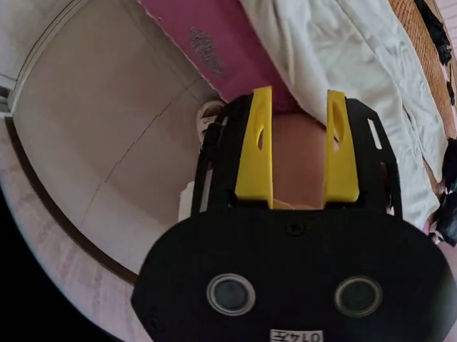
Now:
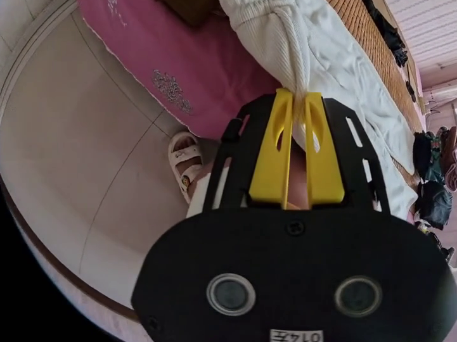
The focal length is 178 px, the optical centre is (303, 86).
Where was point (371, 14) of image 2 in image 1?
[417, 4]
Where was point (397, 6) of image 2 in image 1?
[444, 1]
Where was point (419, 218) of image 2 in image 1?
[435, 229]
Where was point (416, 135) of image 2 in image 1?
[450, 140]
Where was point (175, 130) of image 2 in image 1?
[207, 98]
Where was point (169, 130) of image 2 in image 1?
[201, 97]
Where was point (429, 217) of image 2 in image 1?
[445, 231]
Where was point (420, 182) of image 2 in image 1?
[444, 191]
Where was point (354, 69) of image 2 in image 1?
[397, 51]
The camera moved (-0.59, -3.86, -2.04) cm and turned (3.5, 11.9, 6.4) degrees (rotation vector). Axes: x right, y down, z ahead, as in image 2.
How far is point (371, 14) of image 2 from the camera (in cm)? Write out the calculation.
Match in image 1: (417, 4)
Lens distortion: too large to triangulate
Depth by eye: about 109.0 cm
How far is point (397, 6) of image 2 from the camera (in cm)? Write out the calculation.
Match in image 1: (444, 1)
Lens distortion: too large to triangulate
Depth by eye: about 201.6 cm
